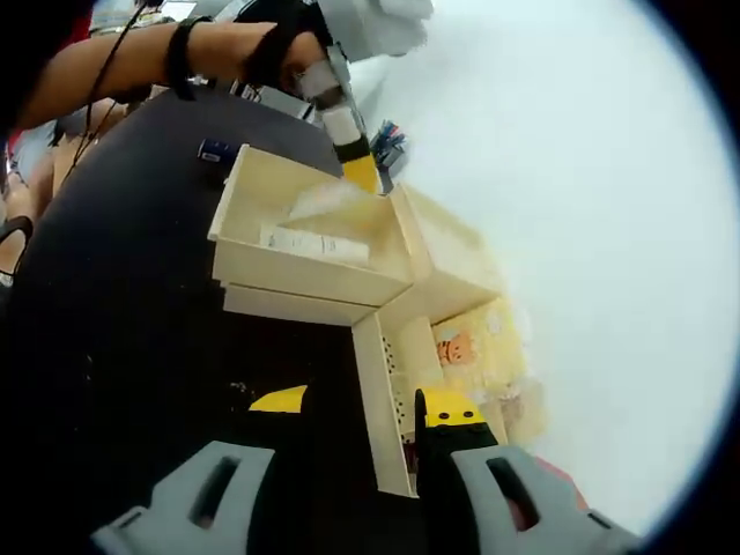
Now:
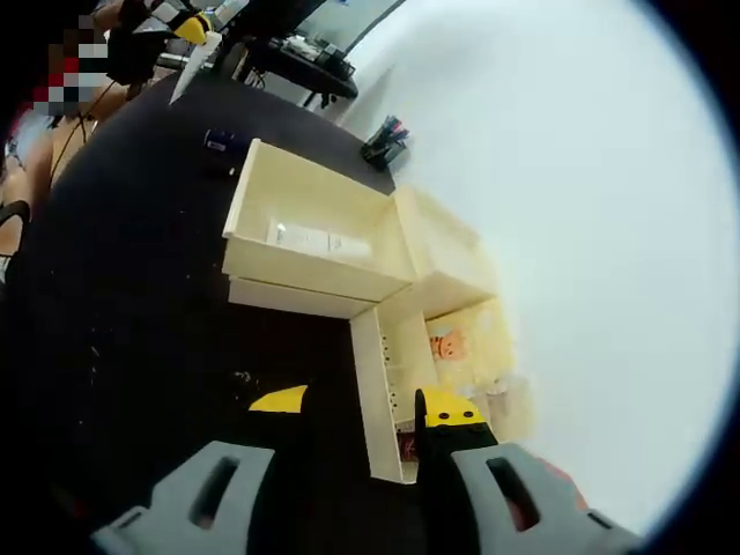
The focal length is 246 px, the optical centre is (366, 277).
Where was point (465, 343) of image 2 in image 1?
[473, 346]
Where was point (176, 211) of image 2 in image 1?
[171, 221]
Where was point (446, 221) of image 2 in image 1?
[447, 221]
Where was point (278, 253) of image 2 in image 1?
[269, 256]
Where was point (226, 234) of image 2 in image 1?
[211, 236]
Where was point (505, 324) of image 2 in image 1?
[514, 323]
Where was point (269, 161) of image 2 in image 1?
[258, 165]
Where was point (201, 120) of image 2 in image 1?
[196, 133]
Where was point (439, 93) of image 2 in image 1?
[434, 95]
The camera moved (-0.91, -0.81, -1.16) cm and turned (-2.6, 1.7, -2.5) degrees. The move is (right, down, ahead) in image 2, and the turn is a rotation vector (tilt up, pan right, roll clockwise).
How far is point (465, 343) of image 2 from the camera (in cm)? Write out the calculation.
In image 1: (473, 346)
Lens distortion: too large to triangulate
Depth by eye ≈ 30.3 cm
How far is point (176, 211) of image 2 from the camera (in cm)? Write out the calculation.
In image 1: (171, 221)
Lens distortion: too large to triangulate
Depth by eye ≈ 22.1 cm
